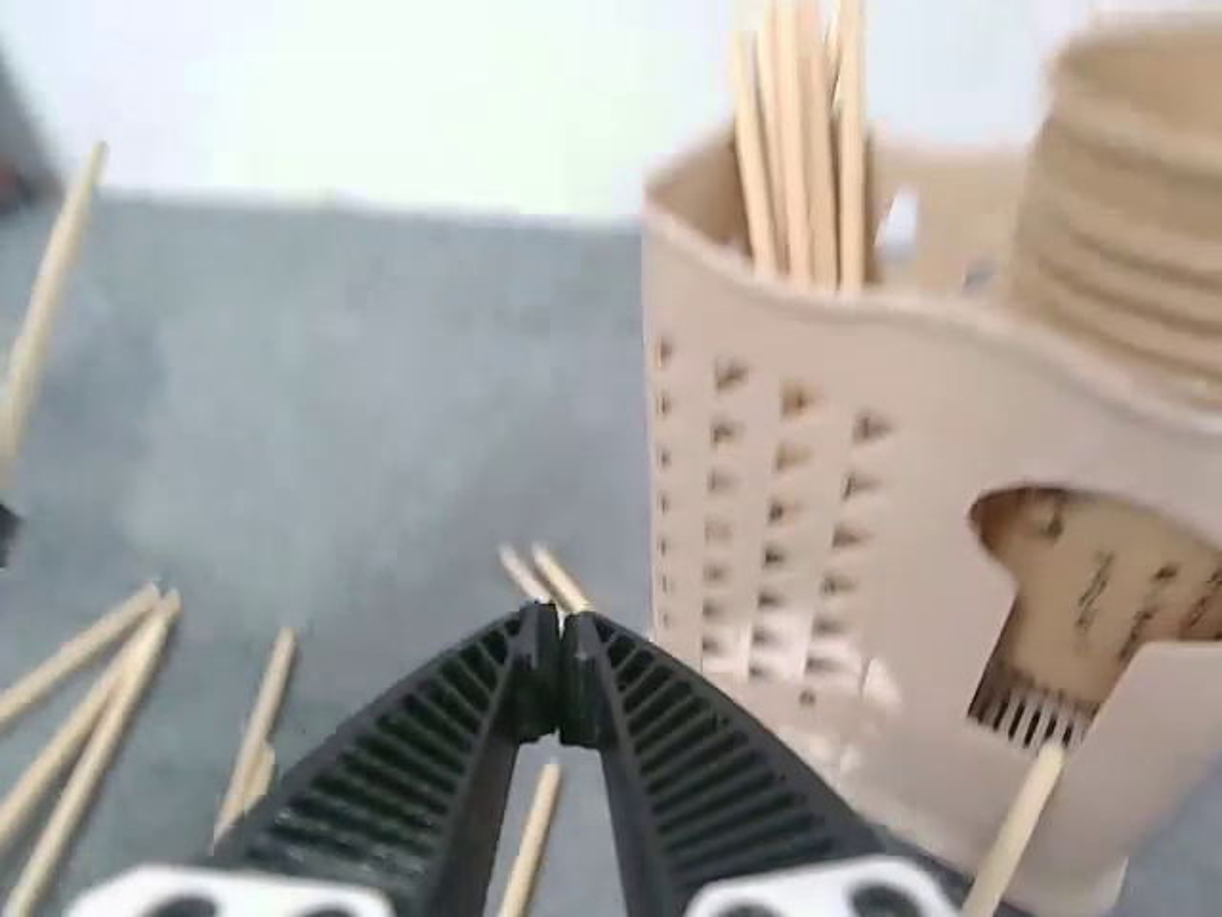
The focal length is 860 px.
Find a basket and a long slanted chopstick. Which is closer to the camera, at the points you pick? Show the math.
Basket: at (833, 434), depth ≈ 16.9 cm
Long slanted chopstick: at (128, 612), depth ≈ 30.9 cm
Depths: 16.9 < 30.9
Closer: basket
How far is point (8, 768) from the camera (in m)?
0.270
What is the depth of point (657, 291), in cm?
17.6
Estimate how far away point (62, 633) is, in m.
0.305
